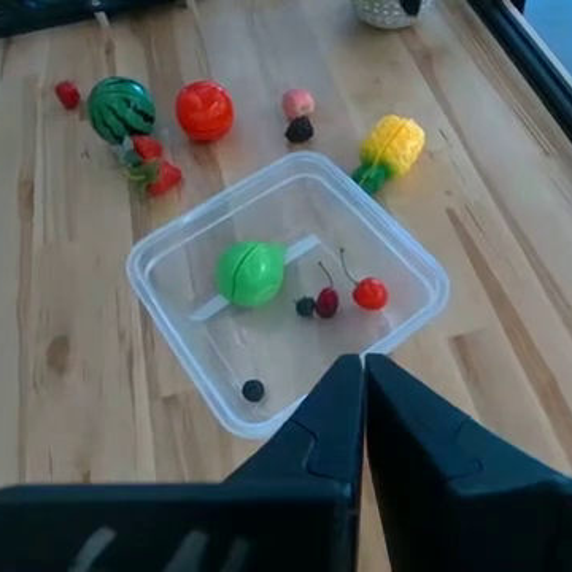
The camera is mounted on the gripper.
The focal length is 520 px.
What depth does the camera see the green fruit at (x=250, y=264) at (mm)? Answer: approx. 376 millimetres
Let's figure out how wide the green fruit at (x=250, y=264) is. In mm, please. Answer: approx. 50 millimetres
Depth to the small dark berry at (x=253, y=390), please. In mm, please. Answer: approx. 365 millimetres
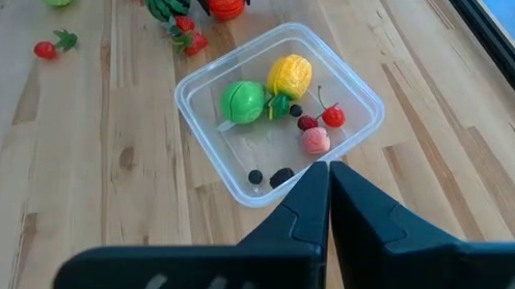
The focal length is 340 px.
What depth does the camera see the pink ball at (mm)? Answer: approx. 375 millimetres
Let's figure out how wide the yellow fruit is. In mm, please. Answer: approx. 47 millimetres
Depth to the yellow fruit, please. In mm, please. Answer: approx. 392 millimetres
